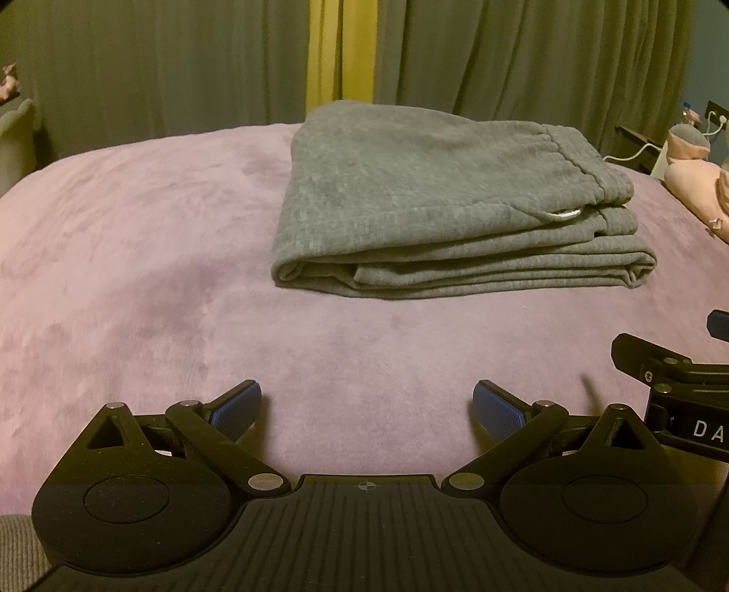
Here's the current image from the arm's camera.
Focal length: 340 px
Question: Distance between the mauve plush blanket near (137, 255) and point (502, 100) please
A rough figure will do. Answer in a sentence.
Answer: Between the mauve plush blanket near (137, 255) and point (502, 100), the distance is 131 cm.

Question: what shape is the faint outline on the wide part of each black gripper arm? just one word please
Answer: oval

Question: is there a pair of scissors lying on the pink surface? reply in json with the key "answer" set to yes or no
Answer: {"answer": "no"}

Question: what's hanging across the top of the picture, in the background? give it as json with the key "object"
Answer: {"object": "curtains"}

Question: How far is point (285, 144) from where the picture was taken? A rough figure will do. Answer in a sentence.
Answer: Point (285, 144) sits 40 cm from the camera.

